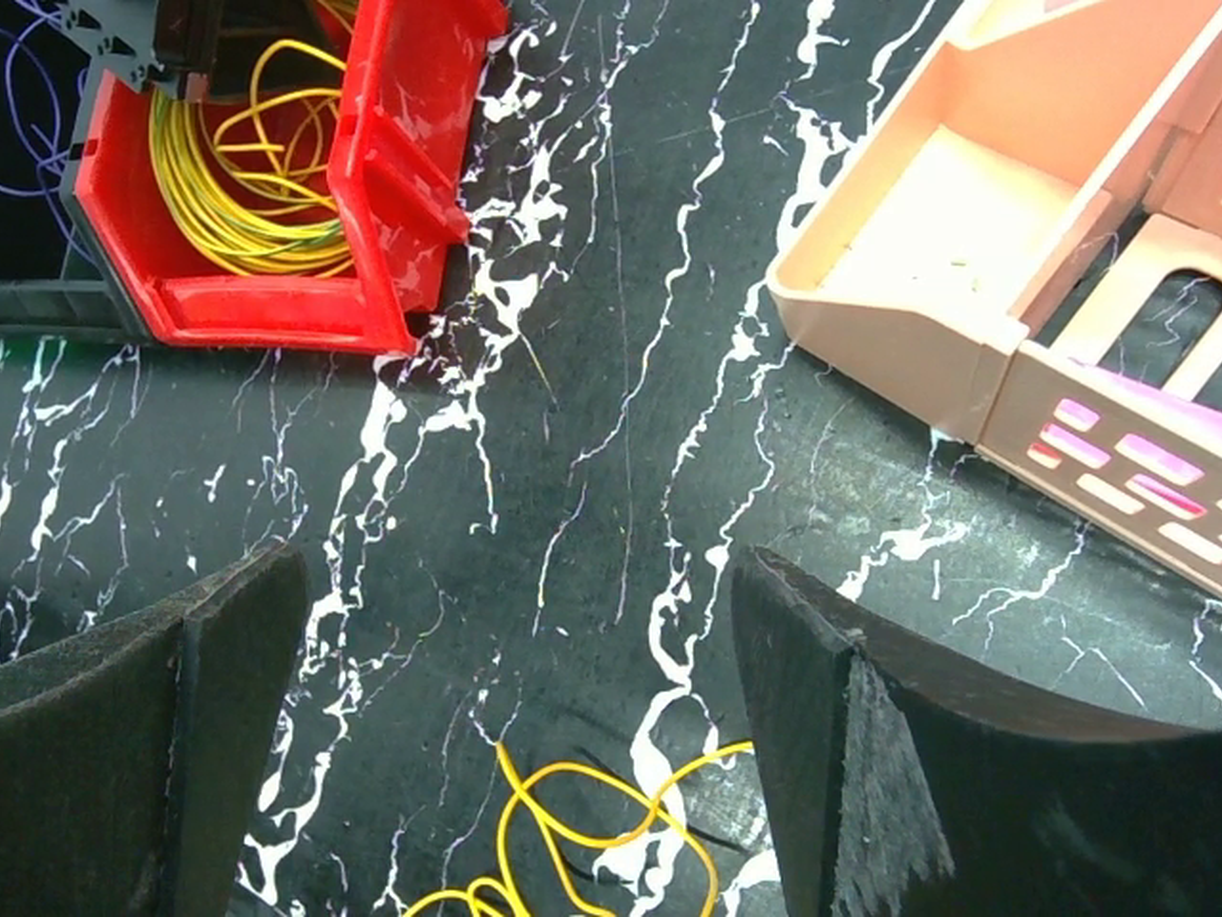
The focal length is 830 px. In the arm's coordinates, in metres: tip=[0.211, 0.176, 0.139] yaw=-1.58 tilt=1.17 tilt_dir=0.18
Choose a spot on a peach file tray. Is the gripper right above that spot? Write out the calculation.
Peach file tray: pixel (1085, 109)
Spot straight below the gripper: (689, 613)
Error right in the picture ≈ 0.120 m
Error up in the picture ≈ 0.121 m
Picture right, in the arm's axes = (cos(yaw), sin(yaw)) = (cos(-1.58), sin(-1.58)) = (-0.009, -1.000)
Picture up, in the arm's axes = (-sin(yaw), cos(yaw)) = (1.000, -0.009)
Move = error right * picture right + error up * picture up = 0.120 * (-0.009, -1.000) + 0.121 * (1.000, -0.009) = (0.120, -0.121) m
Goal = tip + move = (0.211, 0.176) + (0.120, -0.121) = (0.331, 0.055) m
Length of the move = sqrt(0.120^2 + (-0.121)^2) = 0.170 m
Lined up (within 0.02 m)? 0.170 >= 0.02, so no
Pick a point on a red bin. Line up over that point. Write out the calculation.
Red bin: pixel (415, 96)
Spot straight below the gripper: (689, 613)
Error right in the picture ≈ -0.073 m
Error up in the picture ≈ 0.173 m
Picture right, in the arm's axes = (cos(yaw), sin(yaw)) = (cos(-1.58), sin(-1.58)) = (-0.009, -1.000)
Picture up, in the arm's axes = (-sin(yaw), cos(yaw)) = (1.000, -0.009)
Move = error right * picture right + error up * picture up = -0.073 * (-0.009, -1.000) + 0.173 * (1.000, -0.009) = (0.174, 0.071) m
Goal = tip + move = (0.211, 0.176) + (0.174, 0.071) = (0.385, 0.247) m
Length of the move = sqrt(0.174^2 + 0.071^2) = 0.188 m
Lined up already (within 0.02 m)? 0.188 >= 0.02, so no
